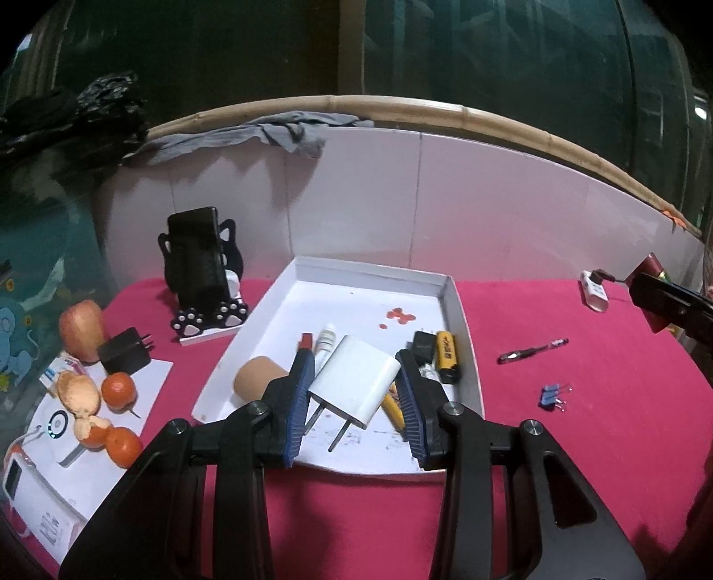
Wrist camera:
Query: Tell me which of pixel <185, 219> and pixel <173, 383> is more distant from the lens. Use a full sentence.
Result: Of pixel <185, 219> and pixel <173, 383>, the one sitting further away is pixel <185, 219>.
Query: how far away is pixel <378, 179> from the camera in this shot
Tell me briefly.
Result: Looking through the camera, pixel <378, 179> is about 0.381 m away.
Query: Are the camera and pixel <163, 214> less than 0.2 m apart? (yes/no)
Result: No
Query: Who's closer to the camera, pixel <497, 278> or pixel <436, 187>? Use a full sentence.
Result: Of pixel <497, 278> and pixel <436, 187>, nearest the camera position is pixel <436, 187>.
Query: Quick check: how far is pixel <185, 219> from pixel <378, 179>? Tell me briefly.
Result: The estimated distance from pixel <378, 179> to pixel <185, 219> is 0.282 m.
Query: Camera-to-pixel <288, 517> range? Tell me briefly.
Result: The scene depth at pixel <288, 517> is 0.159 m.
